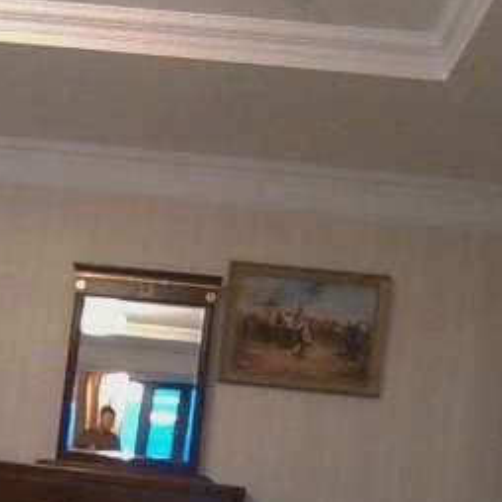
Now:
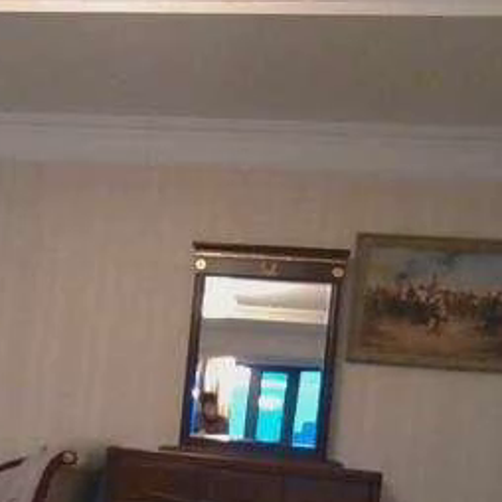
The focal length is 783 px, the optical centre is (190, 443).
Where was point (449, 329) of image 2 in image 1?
[313, 354]
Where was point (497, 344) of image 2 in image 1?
[356, 370]
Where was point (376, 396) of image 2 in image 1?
[245, 415]
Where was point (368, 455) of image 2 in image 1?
[236, 471]
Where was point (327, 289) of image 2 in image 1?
[200, 312]
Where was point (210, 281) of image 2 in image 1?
[89, 301]
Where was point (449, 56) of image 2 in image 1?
[309, 103]
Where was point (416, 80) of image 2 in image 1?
[281, 122]
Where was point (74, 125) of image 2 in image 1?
out of view
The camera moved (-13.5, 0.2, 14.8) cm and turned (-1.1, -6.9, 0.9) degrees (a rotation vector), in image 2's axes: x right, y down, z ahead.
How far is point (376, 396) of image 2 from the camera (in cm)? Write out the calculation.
Same point in image 1: (245, 415)
Lens distortion: small
Corrected for the turn = (245, 415) rotated by (1.1, 6.9, -0.9) degrees = (341, 398)
Shift in x = 341 - 376 = -35 px
Pixels from centre = 341 - 190 = 151 px
Depth = (focal length * move right - pixels from centre * move ahead) / shift = (783 * (-13.5) - 151 * 14.8) / (-35) = (-10570.5 - 2234.8) / (-35) = -12805.3 / (-35) = 365.9 cm
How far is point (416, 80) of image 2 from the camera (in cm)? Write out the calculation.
Same point in image 1: (281, 122)
Lens distortion: small
Corrected for the turn = (281, 122) rotated by (1.1, 6.9, -0.9) degrees = (374, 95)
Shift in x = 374 - 416 = -42 px
Pixels from centre = 374 - 190 = 184 px
Depth = (focal length * move right - pixels from centre * move ahead) / shift = (783 * (-13.5) - 184 * 14.8) / (-42) = (-10570.5 - 2723.2) / (-42) = -13293.7 / (-42) = 316.5 cm
